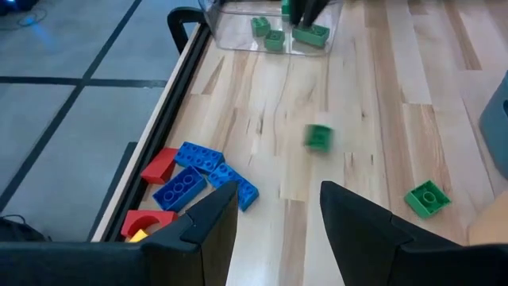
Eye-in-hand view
How wide does the green block @ (427, 199) measure? Tell me briefly.
Around 1.5 inches across.
What's the distance to the green block @ (427, 199) from the camera position? Tell me briefly.
Somewhere near 11.8 inches.
